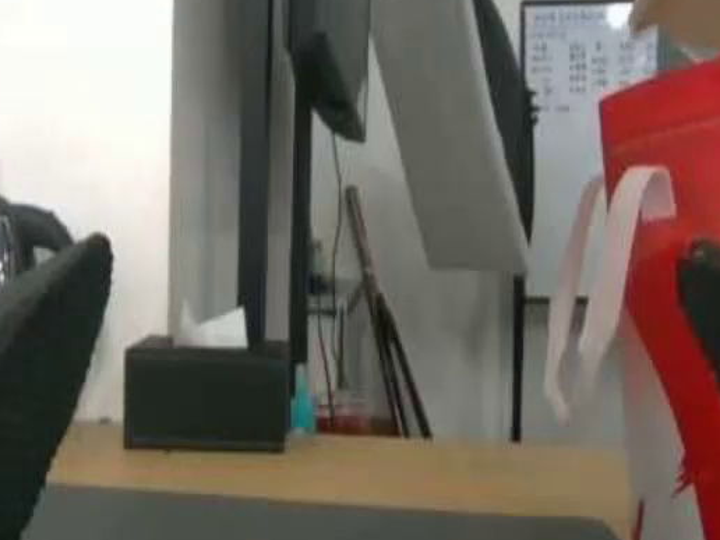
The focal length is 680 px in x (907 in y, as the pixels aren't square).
(1) Depth-wise, the surface at 131,151 or the surface at 709,480: which comes first?
Solution: surface at 709,480
(2) Depth-wise, the surface at 561,210 or the surface at 133,364: which comes first?
Solution: surface at 133,364
(3) Depth-wise, the surface at 641,328 or the black tissue box at 208,391: which comes first?
Solution: surface at 641,328
(4) Depth-wise, the surface at 479,145 or the surface at 349,462: which comes first?
Solution: surface at 349,462
(5) Find the real distance, not the image one, between the black tissue box at 208,391 and the surface at 131,151. Report lengths in cm. Number only.
Solution: 29.3
